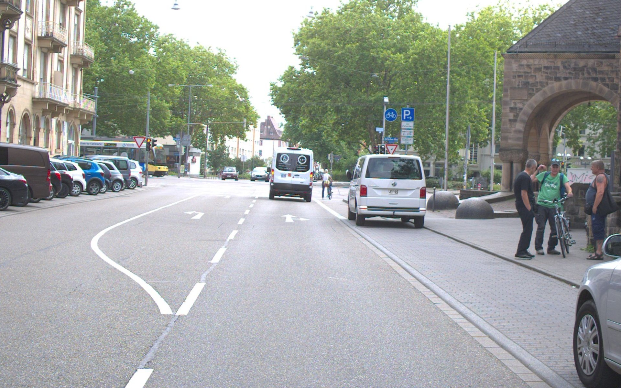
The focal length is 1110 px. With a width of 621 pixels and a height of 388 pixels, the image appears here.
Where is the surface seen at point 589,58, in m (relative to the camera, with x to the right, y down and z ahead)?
(12.03, -5.61, 47.48)

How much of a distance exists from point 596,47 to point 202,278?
1433 inches

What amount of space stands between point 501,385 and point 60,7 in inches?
2450

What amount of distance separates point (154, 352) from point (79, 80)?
67.3m

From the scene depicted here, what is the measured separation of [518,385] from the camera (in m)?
7.84

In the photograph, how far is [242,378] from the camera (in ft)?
25.7

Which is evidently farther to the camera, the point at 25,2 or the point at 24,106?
the point at 24,106

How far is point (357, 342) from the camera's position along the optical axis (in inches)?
378

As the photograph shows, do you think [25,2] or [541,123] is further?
[25,2]

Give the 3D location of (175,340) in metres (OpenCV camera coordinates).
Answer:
(-1.13, 1.28, 9.45)

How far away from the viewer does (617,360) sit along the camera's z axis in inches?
280

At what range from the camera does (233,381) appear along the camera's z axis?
25.2 feet

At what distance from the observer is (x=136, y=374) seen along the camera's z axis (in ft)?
25.9

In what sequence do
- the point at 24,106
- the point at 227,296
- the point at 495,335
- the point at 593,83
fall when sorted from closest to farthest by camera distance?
1. the point at 495,335
2. the point at 227,296
3. the point at 593,83
4. the point at 24,106

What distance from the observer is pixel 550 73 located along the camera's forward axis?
48.1 m

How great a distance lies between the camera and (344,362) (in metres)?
8.53

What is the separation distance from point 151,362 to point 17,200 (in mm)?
23606

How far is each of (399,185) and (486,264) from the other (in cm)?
1131

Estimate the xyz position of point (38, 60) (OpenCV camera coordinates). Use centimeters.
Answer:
(-1515, -720, 6217)

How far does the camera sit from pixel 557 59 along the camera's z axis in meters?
48.0

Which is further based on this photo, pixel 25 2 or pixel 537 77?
pixel 25 2

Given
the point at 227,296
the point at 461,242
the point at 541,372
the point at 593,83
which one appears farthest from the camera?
the point at 593,83

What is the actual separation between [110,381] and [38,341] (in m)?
1.95
